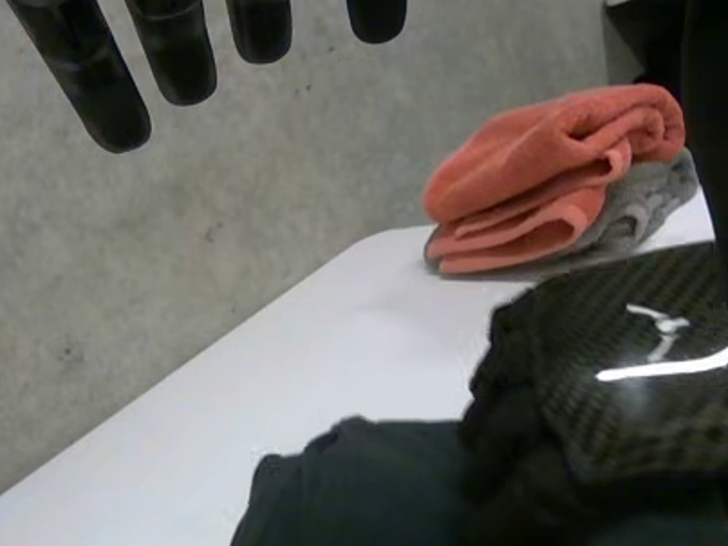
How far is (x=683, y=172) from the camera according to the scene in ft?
2.102

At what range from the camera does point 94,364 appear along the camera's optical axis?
69.6 cm

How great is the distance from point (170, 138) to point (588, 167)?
44.7 cm

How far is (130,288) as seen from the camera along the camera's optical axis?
73.1 centimetres

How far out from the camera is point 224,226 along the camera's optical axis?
819mm

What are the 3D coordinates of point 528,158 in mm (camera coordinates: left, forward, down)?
(-130, 560, -90)

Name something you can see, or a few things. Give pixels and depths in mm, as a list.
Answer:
- towel (550, 167): 552 mm

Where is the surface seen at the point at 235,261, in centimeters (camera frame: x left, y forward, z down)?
(14.7, 82.7, -1.3)

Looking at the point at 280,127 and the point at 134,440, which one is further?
the point at 280,127

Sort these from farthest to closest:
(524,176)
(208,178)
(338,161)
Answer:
(338,161) > (208,178) > (524,176)

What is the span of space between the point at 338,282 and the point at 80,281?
0.905 ft

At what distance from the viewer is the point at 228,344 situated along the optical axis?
0.770 m

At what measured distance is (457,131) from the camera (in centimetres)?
116.3

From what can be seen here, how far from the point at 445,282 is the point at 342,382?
0.171 metres

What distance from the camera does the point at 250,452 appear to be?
51.4cm

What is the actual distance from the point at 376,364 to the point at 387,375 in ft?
0.098

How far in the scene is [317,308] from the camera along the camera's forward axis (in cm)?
76.7

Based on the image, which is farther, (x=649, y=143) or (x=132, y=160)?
(x=132, y=160)
